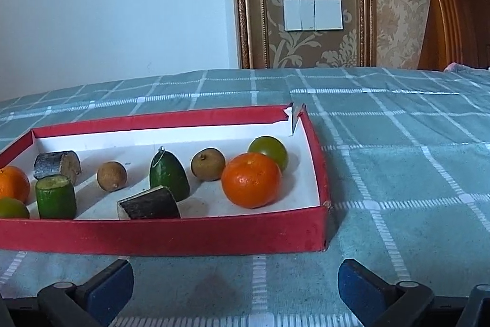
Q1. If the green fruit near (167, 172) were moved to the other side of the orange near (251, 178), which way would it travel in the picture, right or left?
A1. right

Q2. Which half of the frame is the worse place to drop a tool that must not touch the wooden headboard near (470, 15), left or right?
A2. right

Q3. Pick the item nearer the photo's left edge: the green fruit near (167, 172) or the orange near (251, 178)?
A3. the green fruit

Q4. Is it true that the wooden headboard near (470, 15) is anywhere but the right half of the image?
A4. no

